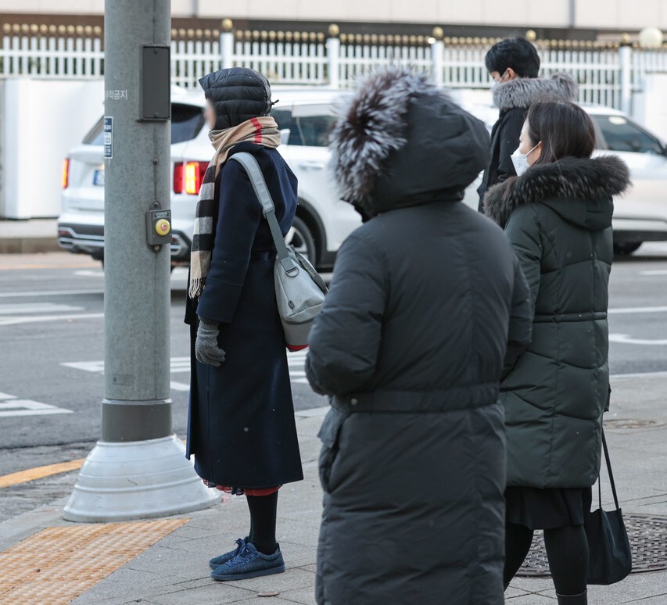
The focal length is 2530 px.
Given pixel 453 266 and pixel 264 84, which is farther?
pixel 264 84

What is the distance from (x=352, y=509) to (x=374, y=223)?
64 centimetres

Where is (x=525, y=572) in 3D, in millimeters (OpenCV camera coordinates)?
(677, 955, 8960)

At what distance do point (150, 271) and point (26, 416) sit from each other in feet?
15.8

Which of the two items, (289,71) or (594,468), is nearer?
(594,468)

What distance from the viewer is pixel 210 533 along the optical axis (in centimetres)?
1014

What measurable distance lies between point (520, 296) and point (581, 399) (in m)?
1.30

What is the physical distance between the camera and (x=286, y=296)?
29.1 feet

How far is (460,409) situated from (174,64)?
39346mm

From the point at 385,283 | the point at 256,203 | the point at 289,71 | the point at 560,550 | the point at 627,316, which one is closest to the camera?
the point at 385,283

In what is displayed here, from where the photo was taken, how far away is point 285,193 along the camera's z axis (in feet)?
30.0

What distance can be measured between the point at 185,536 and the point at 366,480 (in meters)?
4.48

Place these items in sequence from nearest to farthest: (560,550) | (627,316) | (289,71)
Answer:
(560,550) → (627,316) → (289,71)

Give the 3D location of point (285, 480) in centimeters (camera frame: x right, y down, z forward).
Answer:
(-17, 64, 906)

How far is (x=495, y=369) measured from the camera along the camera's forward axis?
5886 mm

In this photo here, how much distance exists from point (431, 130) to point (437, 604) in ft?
3.48

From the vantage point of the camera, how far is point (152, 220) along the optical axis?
10731 mm

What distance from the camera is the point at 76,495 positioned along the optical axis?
10798 millimetres

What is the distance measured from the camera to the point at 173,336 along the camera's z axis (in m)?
20.9

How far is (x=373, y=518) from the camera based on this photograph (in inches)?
223

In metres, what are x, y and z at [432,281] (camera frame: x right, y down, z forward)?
(0.22, -0.05, 5.64)

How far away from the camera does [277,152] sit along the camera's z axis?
940cm
